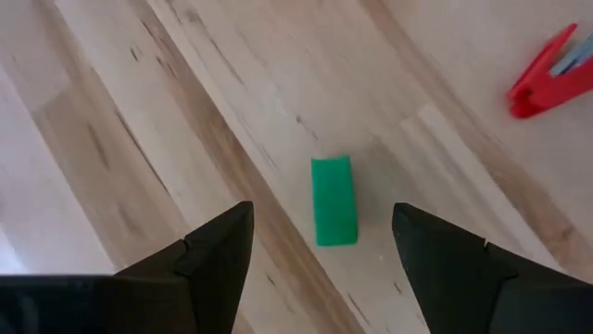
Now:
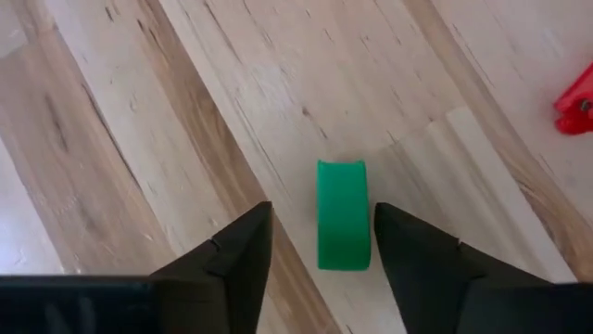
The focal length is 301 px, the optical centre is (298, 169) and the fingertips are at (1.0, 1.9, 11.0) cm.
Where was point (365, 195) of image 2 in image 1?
[350, 182]
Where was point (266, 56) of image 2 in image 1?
[263, 77]
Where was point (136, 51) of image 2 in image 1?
[158, 82]
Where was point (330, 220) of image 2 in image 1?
[324, 205]
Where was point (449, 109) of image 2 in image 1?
[419, 107]
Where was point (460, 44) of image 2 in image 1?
[424, 54]
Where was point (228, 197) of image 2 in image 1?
[241, 194]
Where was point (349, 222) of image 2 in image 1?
[339, 205]
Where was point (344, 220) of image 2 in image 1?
[335, 204]
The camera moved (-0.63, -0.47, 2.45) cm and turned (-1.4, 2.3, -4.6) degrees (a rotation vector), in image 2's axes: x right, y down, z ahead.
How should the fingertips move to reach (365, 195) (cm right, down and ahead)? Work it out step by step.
Match in image 1: (350, 182)
Lens distortion: small
Corrected for the turn = (350, 182) rotated by (1.4, -2.3, 4.6) degrees = (337, 178)
Shift in x = 337 − 365 = -28 px
Pixels from centre = 337 − 298 = 39 px
Depth = (focal length × move right − pixels from centre × move ahead) / shift = (301 × (-0.63) − 39 × 2.45) / (-28) = (-189.63 − 95.55) / (-28) = -285.18 / (-28) = 10.2 cm
Right of the camera = (x − centre x) × depth / focal length = (365 − 298) × 10.2 / 301 = 2.3 cm
Down from the camera = (y − centre y) × depth / focal length = (195 − 169) × 10.2 / 301 = 0.9 cm
From the fingertips = (right, down, depth) − fingertips = (2.3, 0.9, 10.2) − (1.0, 1.9, 11.0) = (1.3, -1.0, -0.8) cm
Between the fingers? maybe
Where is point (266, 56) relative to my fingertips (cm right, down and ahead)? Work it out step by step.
Match in image 1: (263, 77)
Lens distortion: small
Corrected for the turn = (263, 77) rotated by (1.4, -2.3, 4.6) degrees = (258, 65)
Shift in y = 65 − 56 = 9 px, too small to triangulate
Estimated depth ≈ 12.4 cm
Right of the camera = (x − centre x) × depth / focal length = (266 − 298) × 12.4 / 301 = -1.3 cm
Down from the camera = (y − centre y) × depth / focal length = (56 − 169) × 12.4 / 301 = -4.7 cm
From the fingertips = (right, down, depth) − fingertips = (-1.3, -4.7, 12.4) − (1.0, 1.9, 11.0) = (-2.3, -6.6, 1.4) cm
Between the fingers? no
